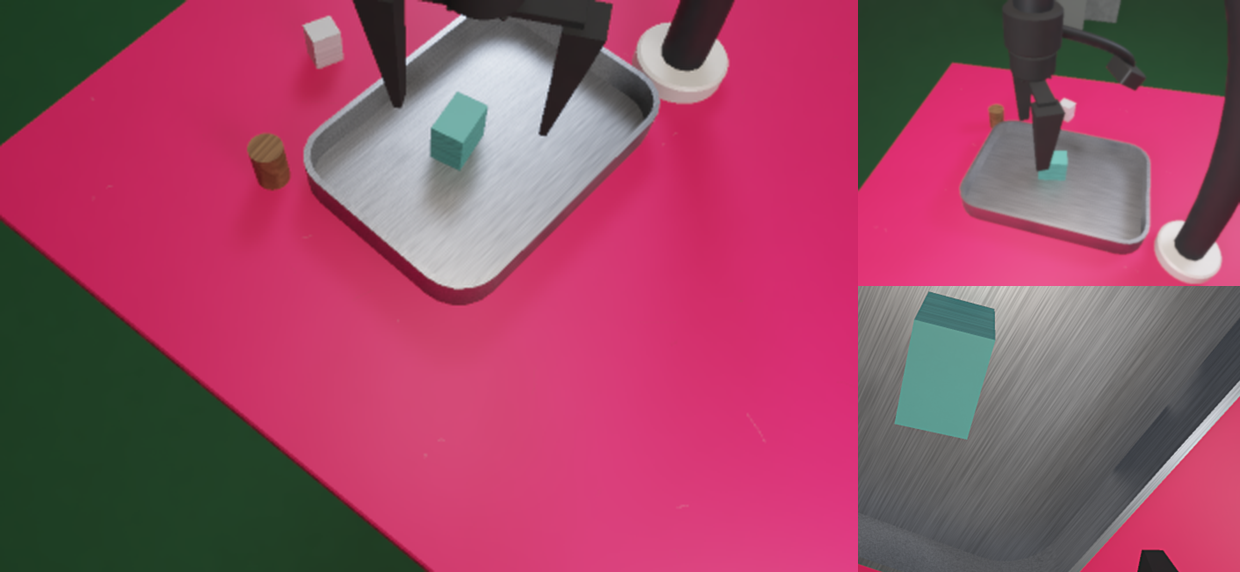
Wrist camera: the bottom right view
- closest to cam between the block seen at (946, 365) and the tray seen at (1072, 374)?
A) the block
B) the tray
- A
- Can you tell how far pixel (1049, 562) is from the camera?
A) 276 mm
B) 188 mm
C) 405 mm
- A
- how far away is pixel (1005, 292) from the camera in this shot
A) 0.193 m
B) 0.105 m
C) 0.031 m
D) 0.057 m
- A
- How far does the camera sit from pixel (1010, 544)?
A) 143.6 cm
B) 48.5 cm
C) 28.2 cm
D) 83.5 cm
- C
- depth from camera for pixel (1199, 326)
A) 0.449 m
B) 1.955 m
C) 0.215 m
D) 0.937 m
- C
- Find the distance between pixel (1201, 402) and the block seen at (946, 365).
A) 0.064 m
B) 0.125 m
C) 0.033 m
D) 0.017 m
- B
